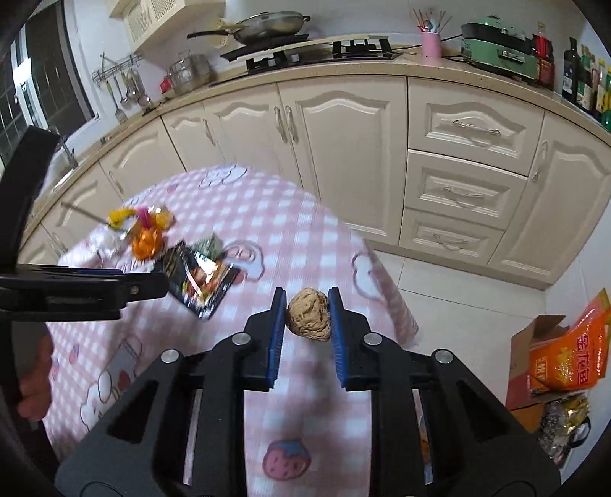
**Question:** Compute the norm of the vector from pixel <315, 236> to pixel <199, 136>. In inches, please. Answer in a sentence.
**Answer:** My estimate is 41.7 in.

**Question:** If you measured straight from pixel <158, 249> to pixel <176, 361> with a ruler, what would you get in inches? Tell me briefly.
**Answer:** Looks like 8.5 in.

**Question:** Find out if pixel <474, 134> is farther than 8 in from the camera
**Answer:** yes

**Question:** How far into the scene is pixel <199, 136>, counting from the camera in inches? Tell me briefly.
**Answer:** About 38.8 in.

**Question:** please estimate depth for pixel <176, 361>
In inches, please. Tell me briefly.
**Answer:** Roughly 2.4 in.

